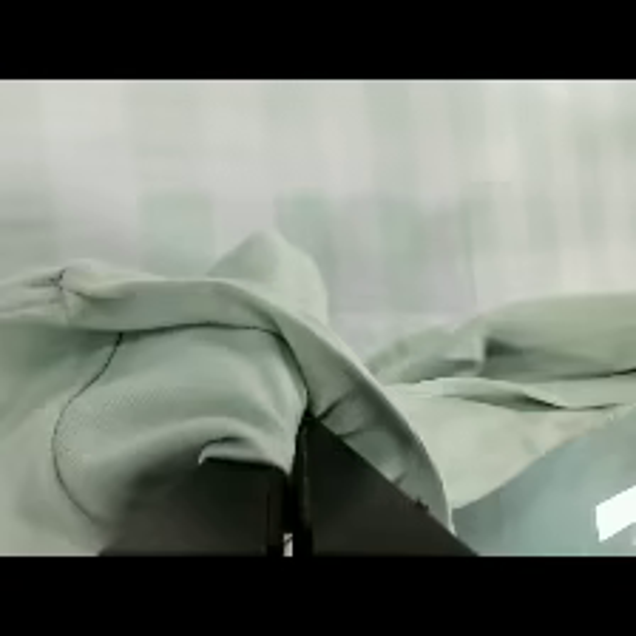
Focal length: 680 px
Operator: Distance of the spot at (265, 103) from the lens? Report lengths in millimeters. Tell me briefly.
Robot: It's roughly 354 millimetres from the lens.
Operator: Can you tell how far the spot at (157, 237) is from the camera? Report lengths in millimeters. Tell me briefly.
Robot: 313 millimetres or so.
Operator: Give me the direct distance from the spot at (356, 106) to the spot at (291, 188). Report lengths in millimeters. Tell me briefly.
Robot: 73 millimetres or so.
Operator: Which is closest to the camera between the spot at (597, 220) and the spot at (356, 106)? Tell me briefly.
Robot: The spot at (356, 106), by the look of it.
